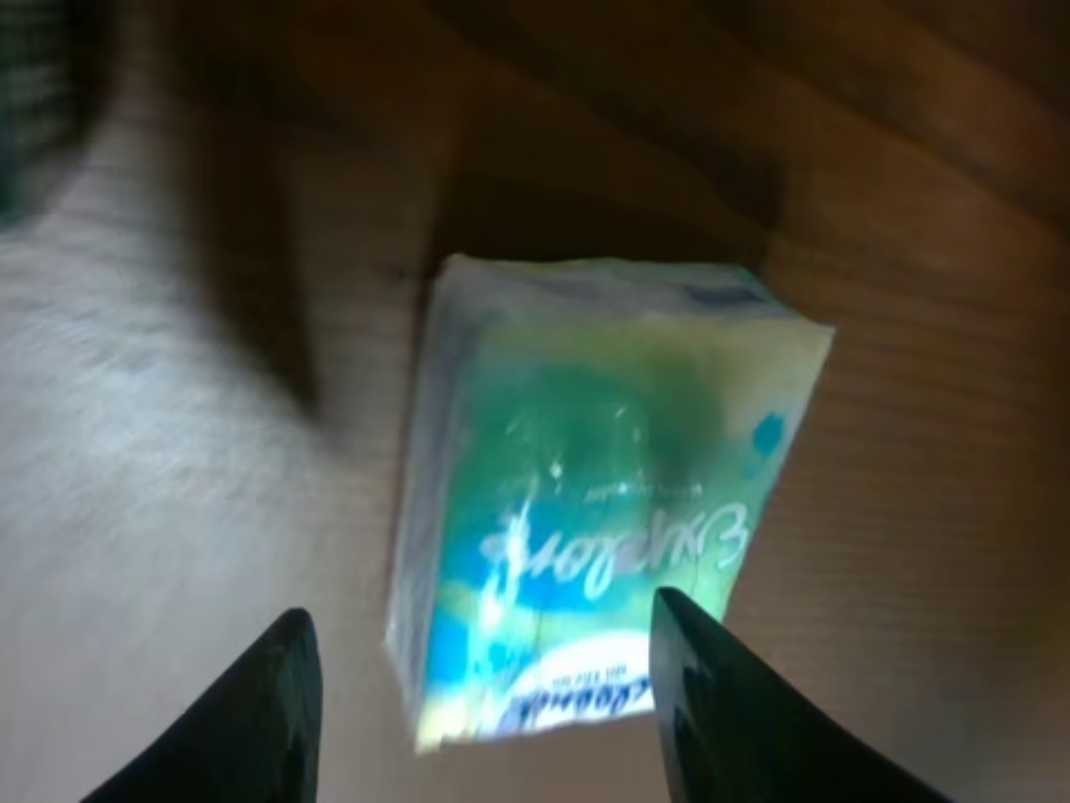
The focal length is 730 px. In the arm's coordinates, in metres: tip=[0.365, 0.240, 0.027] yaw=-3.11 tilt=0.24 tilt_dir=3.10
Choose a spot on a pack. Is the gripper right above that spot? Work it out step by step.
Pack: pixel (594, 538)
Going straight down, the gripper lands at: (462, 664)
Offset right in the picture ~ 0.018 m
Offset up in the picture ~ 0.016 m
Picture right, in the arm's axes = (cos(yaw), sin(yaw)) = (cos(-3.11), sin(-3.11)) = (-1.000, -0.032)
Picture up, in the arm's axes = (-sin(yaw), cos(yaw)) = (0.032, -1.000)
Move = offset right * picture right + offset up * picture up = 0.018 * (-1.000, -0.032) + 0.016 * (0.032, -1.000) = (-0.017, -0.017) m
Target = tip + move = (0.365, 0.240) + (-0.017, -0.017) = (0.348, 0.223) m
Length of the move = sqrt((-0.017)**2 + (-0.017)**2) = 0.024 m
Lined up (within 0.02 m)? 0.024 >= 0.02, so no
